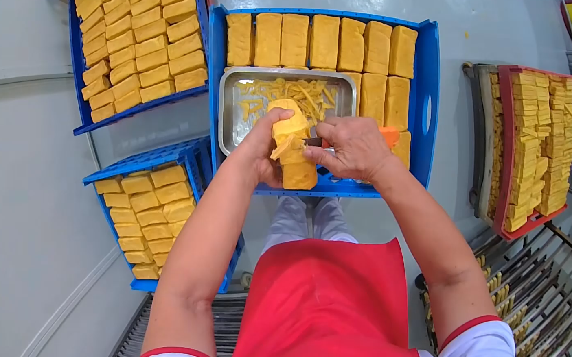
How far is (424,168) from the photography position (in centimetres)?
58.1

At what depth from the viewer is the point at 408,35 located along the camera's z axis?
0.494 meters

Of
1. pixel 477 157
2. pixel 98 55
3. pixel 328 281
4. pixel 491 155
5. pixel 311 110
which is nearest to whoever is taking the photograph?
pixel 328 281

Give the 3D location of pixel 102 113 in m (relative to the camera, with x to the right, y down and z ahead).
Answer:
(-0.713, -0.262, 0.761)

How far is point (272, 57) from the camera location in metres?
0.543

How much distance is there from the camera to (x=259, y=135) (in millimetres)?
369

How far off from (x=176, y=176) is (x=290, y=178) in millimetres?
518

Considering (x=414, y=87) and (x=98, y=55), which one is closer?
(x=414, y=87)

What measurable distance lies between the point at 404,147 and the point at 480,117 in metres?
0.678

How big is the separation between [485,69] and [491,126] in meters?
0.252

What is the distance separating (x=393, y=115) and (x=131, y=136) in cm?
110.0

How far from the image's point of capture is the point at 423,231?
300 mm

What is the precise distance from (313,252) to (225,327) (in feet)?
2.305

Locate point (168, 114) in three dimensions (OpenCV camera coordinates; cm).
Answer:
(-51.9, -28.9, 100.2)

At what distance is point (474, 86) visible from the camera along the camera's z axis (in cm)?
84.5

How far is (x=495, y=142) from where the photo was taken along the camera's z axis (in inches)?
32.49

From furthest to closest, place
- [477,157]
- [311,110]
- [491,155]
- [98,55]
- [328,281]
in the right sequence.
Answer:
[477,157] → [491,155] → [98,55] → [311,110] → [328,281]

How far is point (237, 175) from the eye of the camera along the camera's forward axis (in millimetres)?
346

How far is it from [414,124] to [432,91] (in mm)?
122

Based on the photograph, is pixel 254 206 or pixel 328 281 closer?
pixel 328 281

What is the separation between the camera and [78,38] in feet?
2.122

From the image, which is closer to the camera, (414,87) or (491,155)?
(414,87)

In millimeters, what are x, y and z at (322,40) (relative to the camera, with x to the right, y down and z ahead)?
(91, -325, 524)
